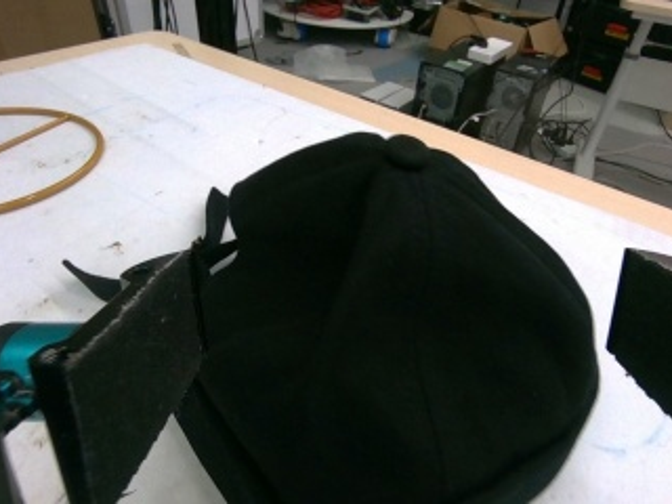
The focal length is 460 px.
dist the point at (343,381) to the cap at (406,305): 3.1 centimetres
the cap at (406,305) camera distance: 14.5 centimetres
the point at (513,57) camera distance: 163.9 centimetres
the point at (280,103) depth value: 44.6 centimetres
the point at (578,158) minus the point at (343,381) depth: 152.2 centimetres
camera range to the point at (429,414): 14.7 centimetres
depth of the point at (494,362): 15.6 centimetres
